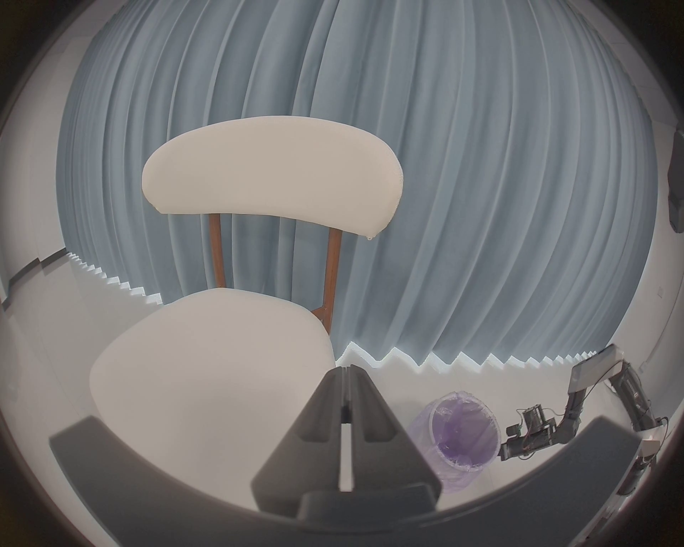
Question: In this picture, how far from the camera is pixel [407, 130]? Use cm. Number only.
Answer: 45

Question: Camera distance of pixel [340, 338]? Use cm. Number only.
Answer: 71

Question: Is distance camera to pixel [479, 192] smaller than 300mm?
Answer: no

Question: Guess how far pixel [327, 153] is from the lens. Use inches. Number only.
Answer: 11

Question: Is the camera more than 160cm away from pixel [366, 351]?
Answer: no

